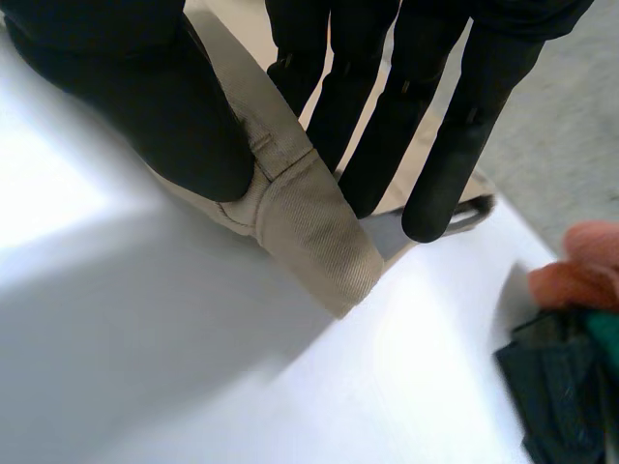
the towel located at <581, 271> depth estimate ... 11.1 inches.
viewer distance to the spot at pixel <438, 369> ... 8.9 inches.
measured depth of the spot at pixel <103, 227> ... 6.0 inches.
